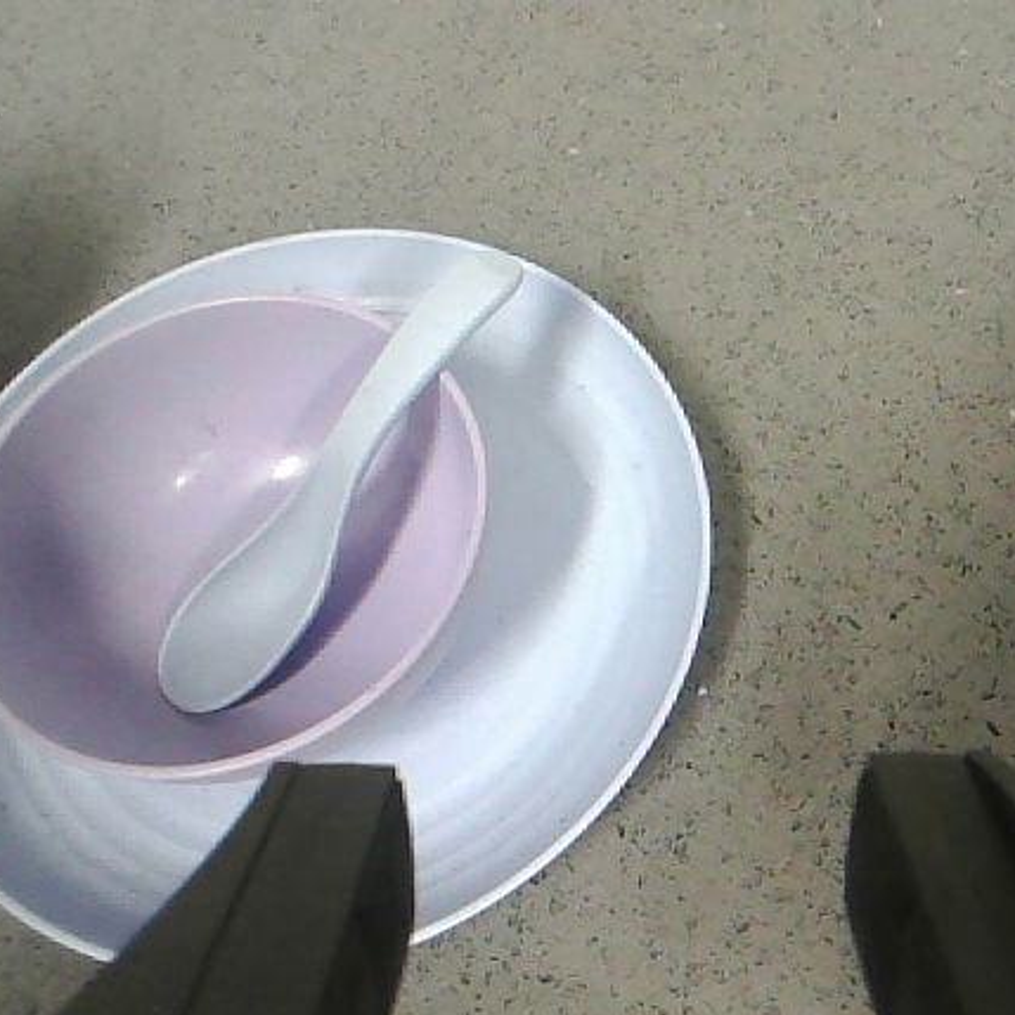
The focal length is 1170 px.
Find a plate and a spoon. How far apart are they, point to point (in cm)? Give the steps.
Plate: at (550, 692), depth ~ 32.3 cm
Spoon: at (240, 621), depth ~ 32.5 cm
Gap across the image ~ 8.8 cm
Depth gap = 32.5 - 32.3 = 0.2 cm
Total distance = sqrt(gap across the image**2 + depth gap**2) = sqrt(8.8**2 + 0.2**2) = 8.8 cm
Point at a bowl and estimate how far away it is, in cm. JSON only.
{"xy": [157, 448], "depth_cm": 34.2}
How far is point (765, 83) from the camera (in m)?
0.444
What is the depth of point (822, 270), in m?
0.397
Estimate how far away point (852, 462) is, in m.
0.360
